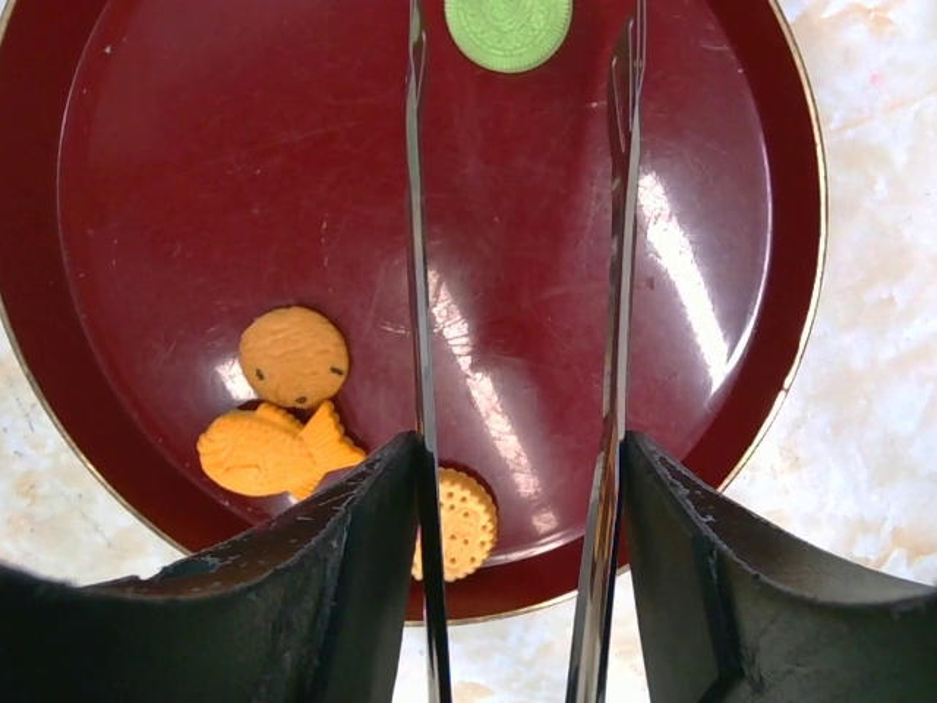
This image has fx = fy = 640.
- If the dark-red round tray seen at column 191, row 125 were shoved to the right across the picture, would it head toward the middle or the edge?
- the middle
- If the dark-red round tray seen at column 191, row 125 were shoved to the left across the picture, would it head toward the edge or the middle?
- the edge
